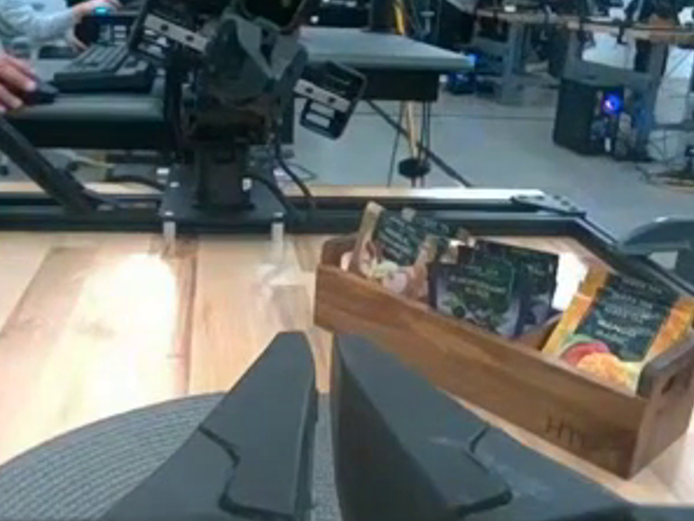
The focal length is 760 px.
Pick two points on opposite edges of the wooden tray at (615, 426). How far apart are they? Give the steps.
Real span ≈ 24.6 cm
Edges: (315, 310), (689, 413)
Span in pixels = sqrt((689 - 315)^2 + (413 - 310)^2) = 388 px
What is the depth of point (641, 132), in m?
4.910
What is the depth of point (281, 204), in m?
0.772
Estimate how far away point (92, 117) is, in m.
1.036
